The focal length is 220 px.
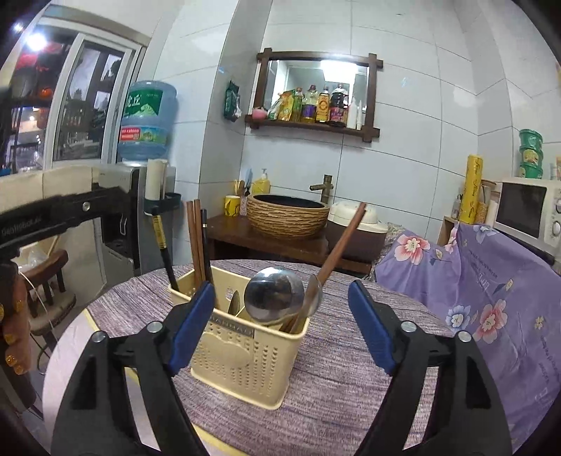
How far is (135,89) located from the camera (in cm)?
65.0

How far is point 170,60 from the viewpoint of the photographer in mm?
840

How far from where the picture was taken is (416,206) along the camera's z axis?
1038mm

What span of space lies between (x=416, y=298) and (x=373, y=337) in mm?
721

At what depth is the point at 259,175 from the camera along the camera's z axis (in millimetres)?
1255

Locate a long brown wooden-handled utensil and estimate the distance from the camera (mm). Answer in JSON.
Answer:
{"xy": [342, 242], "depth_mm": 203}

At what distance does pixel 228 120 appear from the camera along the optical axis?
1017 mm

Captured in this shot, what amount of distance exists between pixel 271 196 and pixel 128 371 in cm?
99.6

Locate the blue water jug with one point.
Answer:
[147, 119]

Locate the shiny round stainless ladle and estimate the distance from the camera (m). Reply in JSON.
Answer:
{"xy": [274, 294], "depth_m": 0.154}

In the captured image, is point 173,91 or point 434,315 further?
point 173,91

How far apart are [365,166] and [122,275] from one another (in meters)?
1.378

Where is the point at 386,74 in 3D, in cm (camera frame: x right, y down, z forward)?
(61.2, -88.5, 91.3)

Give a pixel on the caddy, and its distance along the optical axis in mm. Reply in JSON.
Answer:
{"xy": [245, 351], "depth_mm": 175}

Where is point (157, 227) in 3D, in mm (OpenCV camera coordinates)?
(-116, 1, 179)

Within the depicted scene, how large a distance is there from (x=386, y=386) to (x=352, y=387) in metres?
0.056

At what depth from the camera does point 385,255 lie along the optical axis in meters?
0.752

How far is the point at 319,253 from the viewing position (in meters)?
0.772

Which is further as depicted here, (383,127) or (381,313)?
(383,127)

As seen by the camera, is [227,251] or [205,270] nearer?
[205,270]

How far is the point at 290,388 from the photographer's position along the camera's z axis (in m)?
0.237
